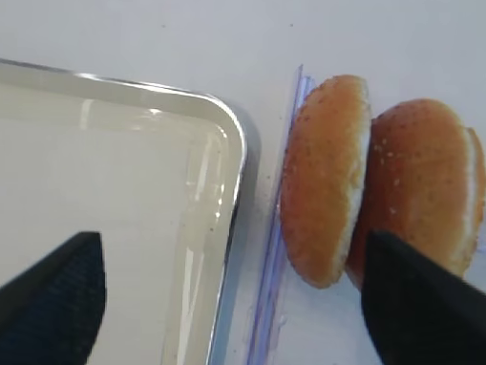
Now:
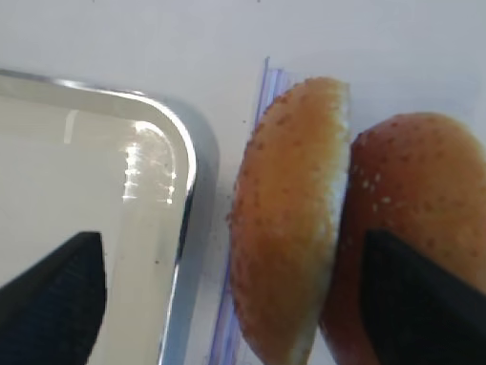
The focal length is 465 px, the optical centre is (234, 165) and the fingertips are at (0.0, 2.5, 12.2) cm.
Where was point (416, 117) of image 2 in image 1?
[414, 100]
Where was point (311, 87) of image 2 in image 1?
[340, 79]
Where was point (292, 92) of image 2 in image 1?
[326, 83]
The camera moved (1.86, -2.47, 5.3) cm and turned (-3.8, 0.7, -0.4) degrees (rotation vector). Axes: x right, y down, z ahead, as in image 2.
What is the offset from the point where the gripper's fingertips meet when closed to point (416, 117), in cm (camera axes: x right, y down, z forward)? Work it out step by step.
Match in image 1: (414, 100)
Lens distortion: small
Without the rotation = (414, 100) rotated by (3.8, -0.7, 0.4) degrees = (410, 70)
Parallax in y = 70 - 117 = -47 px
Pixels from centre = 70 - 165 = -95 px
Depth = (focal length * move down - pixels from centre * move ahead) / parallax = (465 * (-2.47) - (-95) * 5.3) / (-47) = (-1148.55 - (-503.5)) / (-47) = -645.05 / (-47) = 13.7 cm
Right of the camera = (x - centre x) * depth / focal length = (416 - 234) * 13.7 / 465 = 5.4 cm
Down from the camera = (y - centre y) * depth / focal length = (117 - 165) * 13.7 / 465 = -1.4 cm
Offset = (right, down, depth) - fingertips = (5.4, -1.4, 13.7) - (0.0, 2.5, 12.2) = (5.4, -3.9, 1.5) cm
Would closing now pinch that exact spot? no
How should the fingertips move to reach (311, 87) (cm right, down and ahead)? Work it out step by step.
Match in image 1: (340, 79)
Lens distortion: small
Without the rotation = (340, 79) rotated by (3.8, -0.7, 0.4) degrees = (336, 48)
Parallax in y = 48 - 87 = -39 px
Pixels from centre = 48 - 165 = -117 px
Depth = (focal length * move down - pixels from centre * move ahead) / parallax = (465 * (-2.47) - (-117) * 5.3) / (-39) = (-1148.55 - (-620.1)) / (-39) = -528.45 / (-39) = 13.6 cm
Right of the camera = (x - centre x) * depth / focal length = (311 - 234) * 13.6 / 465 = 2.3 cm
Down from the camera = (y - centre y) * depth / focal length = (87 - 165) * 13.6 / 465 = -2.3 cm
Offset = (right, down, depth) - fingertips = (2.3, -2.3, 13.6) - (0.0, 2.5, 12.2) = (2.3, -4.8, 1.4) cm
Would closing now pinch that exact spot? no
